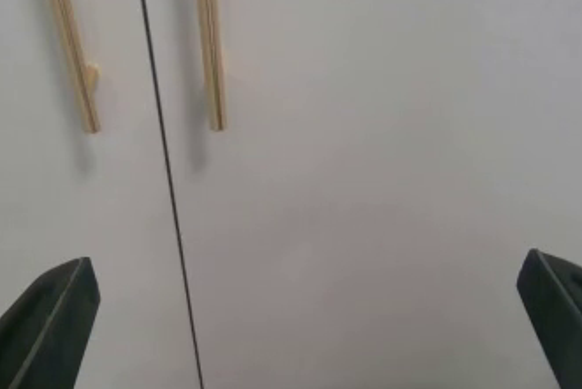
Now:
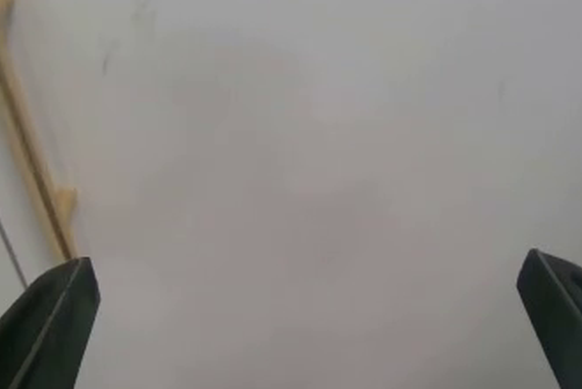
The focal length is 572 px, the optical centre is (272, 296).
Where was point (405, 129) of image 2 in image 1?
[483, 12]
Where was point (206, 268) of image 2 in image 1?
[320, 134]
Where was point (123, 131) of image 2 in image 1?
[281, 8]
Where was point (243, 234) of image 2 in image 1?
[353, 103]
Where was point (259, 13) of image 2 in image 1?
out of view
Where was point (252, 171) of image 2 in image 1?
[368, 46]
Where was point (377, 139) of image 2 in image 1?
[462, 21]
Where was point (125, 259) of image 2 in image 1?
[260, 123]
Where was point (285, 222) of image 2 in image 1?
[386, 92]
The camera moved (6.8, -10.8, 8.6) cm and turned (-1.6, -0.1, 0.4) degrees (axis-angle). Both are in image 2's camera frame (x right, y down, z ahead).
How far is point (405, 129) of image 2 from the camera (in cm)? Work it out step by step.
In image 1: (483, 12)
Lens distortion: small
Corrected for the turn = (483, 12) rotated by (1.6, 0.1, -0.4) degrees = (485, -10)
Shift in y = -10 - 129 = -139 px
Pixels from centre = -10 - 296 = -306 px
Depth = (focal length × move down - pixels from centre × move ahead) / shift = (572 × (-10.8) - (-306) × 8.6) / (-139) = (-6177.6 - (-2631.6)) / (-139) = -3546 / (-139) = 25.5 cm
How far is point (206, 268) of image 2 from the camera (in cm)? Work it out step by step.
In image 1: (320, 134)
Lens distortion: small
Corrected for the turn = (320, 134) rotated by (1.6, 0.1, -0.4) degrees = (320, 116)
Shift in y = 116 - 268 = -152 px
Pixels from centre = 116 - 296 = -180 px
Depth = (focal length × move down - pixels from centre × move ahead) / shift = (572 × (-10.8) - (-180) × 8.6) / (-152) = (-6177.6 - (-1548)) / (-152) = -4629.6 / (-152) = 30.5 cm
